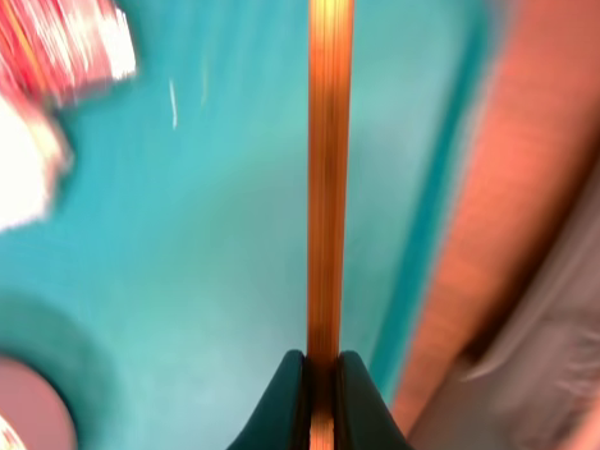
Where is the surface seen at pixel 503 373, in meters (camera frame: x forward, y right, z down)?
(0.182, 0.092, 0.067)

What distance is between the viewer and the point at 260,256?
234mm

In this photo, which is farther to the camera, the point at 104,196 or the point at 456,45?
the point at 104,196

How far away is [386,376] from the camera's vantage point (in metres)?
0.23

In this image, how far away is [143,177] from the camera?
23.8cm

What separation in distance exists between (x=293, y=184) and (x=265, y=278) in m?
0.06

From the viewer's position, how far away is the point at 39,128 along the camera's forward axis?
0.23 meters

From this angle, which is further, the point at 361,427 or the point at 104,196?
the point at 104,196

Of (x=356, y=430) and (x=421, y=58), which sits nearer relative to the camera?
(x=356, y=430)

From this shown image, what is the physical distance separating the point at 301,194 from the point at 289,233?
0.02 m

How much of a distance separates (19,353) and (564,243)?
0.31 m

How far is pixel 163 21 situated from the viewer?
225 millimetres

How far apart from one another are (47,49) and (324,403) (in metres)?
0.21

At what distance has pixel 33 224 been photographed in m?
0.25

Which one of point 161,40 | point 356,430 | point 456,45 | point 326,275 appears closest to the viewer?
point 356,430

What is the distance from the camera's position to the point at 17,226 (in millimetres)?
254

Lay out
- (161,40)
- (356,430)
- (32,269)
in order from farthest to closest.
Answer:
(32,269) > (161,40) > (356,430)

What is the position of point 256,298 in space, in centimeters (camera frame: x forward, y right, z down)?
(23.8, -2.4, 4.2)

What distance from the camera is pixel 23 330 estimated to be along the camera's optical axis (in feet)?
0.86

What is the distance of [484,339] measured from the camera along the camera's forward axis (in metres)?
0.23

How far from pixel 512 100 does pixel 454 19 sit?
1.99 inches

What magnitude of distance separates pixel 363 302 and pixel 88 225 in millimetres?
165

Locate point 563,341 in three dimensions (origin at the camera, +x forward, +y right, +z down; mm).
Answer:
(159, 105, 47)
